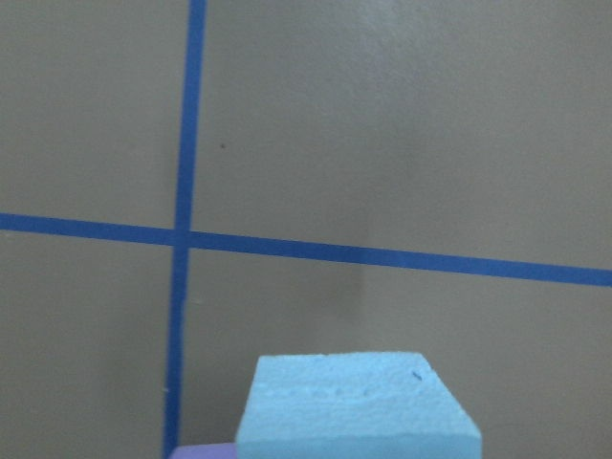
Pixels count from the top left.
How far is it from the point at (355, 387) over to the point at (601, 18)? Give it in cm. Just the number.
26.3
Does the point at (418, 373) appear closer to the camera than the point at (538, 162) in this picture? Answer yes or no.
yes
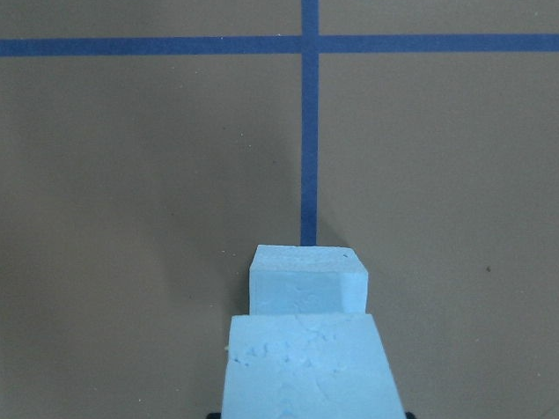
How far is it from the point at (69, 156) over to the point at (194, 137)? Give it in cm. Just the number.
7.9
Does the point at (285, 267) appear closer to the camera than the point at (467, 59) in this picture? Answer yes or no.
yes
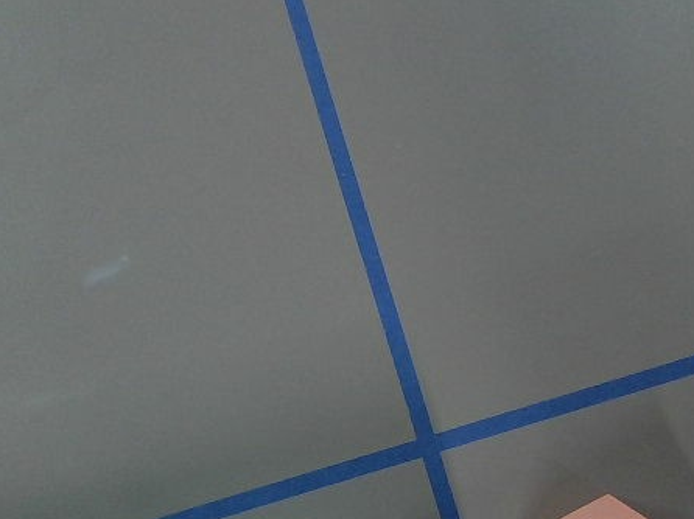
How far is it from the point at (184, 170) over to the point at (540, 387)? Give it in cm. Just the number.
23.3
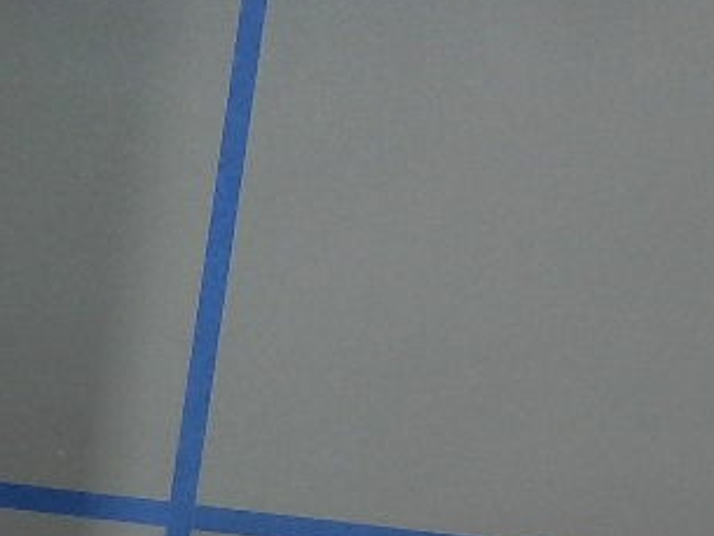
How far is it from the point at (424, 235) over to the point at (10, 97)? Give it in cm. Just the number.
17.3
